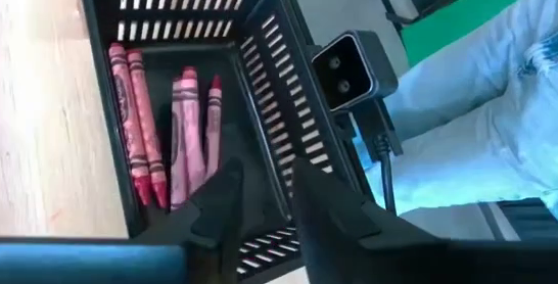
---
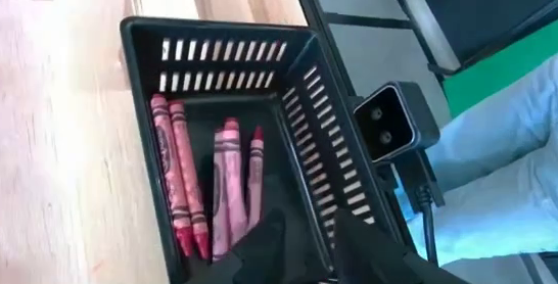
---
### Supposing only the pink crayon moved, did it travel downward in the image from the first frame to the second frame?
Yes

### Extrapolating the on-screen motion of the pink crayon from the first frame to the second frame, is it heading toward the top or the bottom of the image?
The bottom

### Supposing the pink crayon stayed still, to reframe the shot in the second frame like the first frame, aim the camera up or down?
Down

